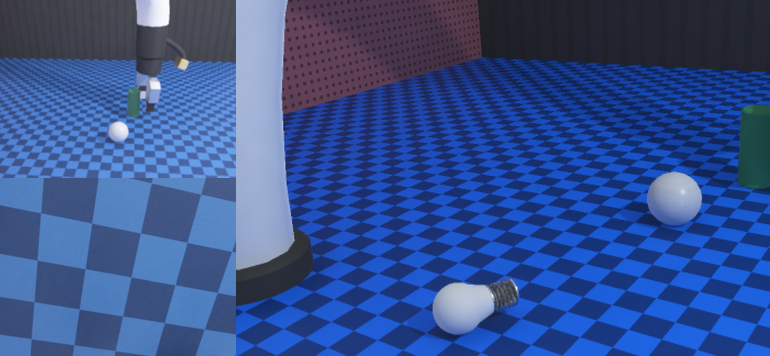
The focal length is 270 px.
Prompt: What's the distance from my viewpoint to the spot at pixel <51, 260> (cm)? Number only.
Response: 11.3

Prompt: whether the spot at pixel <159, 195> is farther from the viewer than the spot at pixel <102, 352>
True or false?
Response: false

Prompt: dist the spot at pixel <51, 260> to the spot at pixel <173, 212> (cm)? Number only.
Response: 5.4

